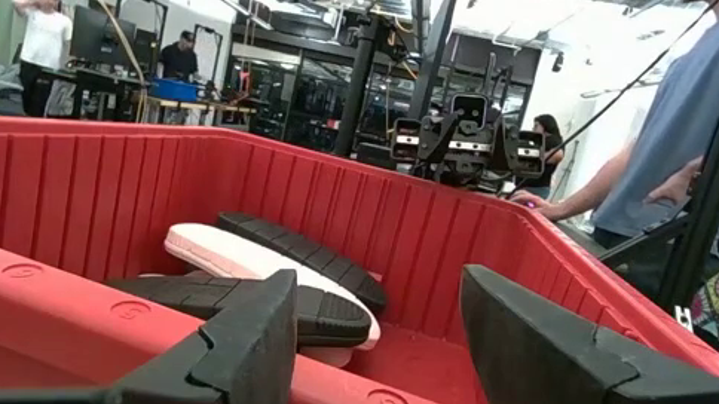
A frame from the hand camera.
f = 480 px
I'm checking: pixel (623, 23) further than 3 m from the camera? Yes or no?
yes
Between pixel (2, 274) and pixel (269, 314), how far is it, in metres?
0.088 m
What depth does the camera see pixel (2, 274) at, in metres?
0.121 m
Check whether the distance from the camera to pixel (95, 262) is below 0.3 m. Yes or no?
no
